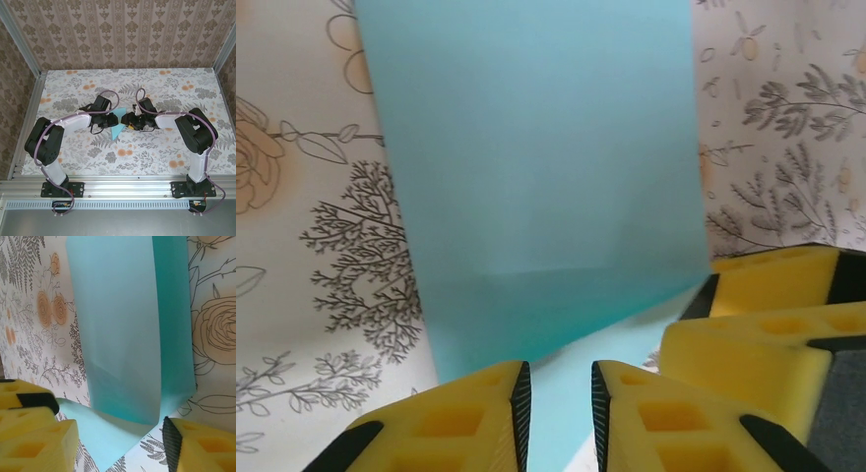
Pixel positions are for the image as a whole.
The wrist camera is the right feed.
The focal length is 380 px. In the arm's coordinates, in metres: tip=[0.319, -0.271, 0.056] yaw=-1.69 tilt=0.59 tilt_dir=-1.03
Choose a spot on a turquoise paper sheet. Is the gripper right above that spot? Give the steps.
Turquoise paper sheet: pixel (540, 177)
Spot straight below the gripper: (506, 330)
Error right in the picture ~ 0.013 m
Error up in the picture ~ 0.050 m
Picture right, in the arm's axes = (cos(yaw), sin(yaw)) = (cos(-1.69), sin(-1.69)) = (-0.119, -0.993)
Picture up, in the arm's axes = (-sin(yaw), cos(yaw)) = (0.993, -0.119)
Move = error right * picture right + error up * picture up = 0.013 * (-0.119, -0.993) + 0.050 * (0.993, -0.119) = (0.048, -0.019) m
Goal = tip + move = (0.319, -0.271) + (0.048, -0.019) = (0.367, -0.290) m
Distance to move = sqrt(0.048**2 + (-0.019)**2) = 0.052 m
Lined up (within 0.02 m)? 0.052 >= 0.02, so no
